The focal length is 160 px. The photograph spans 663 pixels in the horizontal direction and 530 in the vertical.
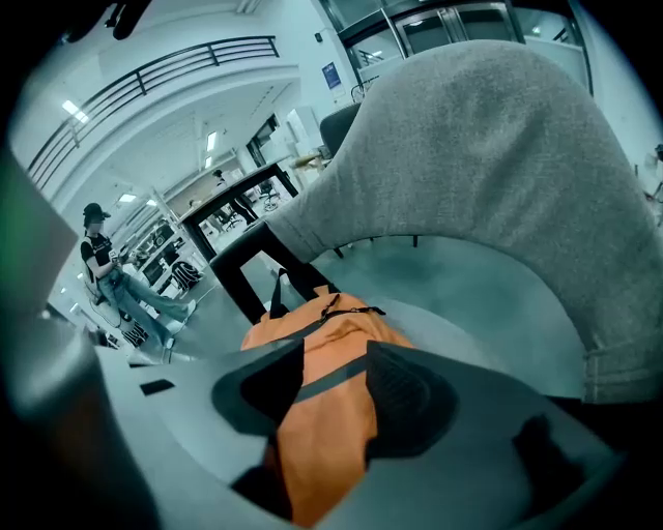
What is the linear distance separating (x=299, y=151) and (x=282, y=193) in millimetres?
1732

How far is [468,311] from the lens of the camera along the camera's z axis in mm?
567

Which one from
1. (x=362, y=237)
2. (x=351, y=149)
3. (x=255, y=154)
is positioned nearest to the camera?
(x=351, y=149)

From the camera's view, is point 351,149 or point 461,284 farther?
point 461,284

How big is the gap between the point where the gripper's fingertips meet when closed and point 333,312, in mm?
91

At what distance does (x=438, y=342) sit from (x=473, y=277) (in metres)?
0.721

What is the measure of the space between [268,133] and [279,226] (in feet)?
19.016

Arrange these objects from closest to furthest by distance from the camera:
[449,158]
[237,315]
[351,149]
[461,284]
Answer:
[449,158], [351,149], [461,284], [237,315]

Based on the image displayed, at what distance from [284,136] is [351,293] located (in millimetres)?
3754

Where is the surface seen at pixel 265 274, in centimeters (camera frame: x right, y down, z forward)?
(-62.5, 8.1, 131.3)

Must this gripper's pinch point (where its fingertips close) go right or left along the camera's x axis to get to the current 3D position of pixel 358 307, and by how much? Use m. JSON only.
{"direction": "right", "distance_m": 0.036}

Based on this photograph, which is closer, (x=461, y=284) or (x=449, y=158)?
(x=449, y=158)

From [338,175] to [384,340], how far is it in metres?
0.231

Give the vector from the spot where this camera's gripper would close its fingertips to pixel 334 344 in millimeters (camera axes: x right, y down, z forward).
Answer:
(4, 34, 55)

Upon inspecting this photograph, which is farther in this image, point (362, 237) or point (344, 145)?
point (362, 237)

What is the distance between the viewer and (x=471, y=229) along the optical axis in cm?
16.9

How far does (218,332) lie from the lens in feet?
3.289

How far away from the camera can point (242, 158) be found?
16.522ft

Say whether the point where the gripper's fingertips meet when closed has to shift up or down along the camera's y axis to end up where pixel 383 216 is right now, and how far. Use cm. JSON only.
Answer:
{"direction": "up", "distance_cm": 13.3}

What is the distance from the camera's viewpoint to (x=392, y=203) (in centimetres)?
22.4

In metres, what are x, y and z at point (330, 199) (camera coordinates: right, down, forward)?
(-0.009, -0.106, 0.239)

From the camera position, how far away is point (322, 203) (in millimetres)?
240

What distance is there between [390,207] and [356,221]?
60 millimetres

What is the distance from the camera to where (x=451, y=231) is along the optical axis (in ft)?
0.635

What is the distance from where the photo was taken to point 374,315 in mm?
175

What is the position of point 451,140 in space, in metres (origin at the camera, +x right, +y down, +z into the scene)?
(0.138, -0.151, 0.132)

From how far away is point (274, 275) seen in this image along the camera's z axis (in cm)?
125.7
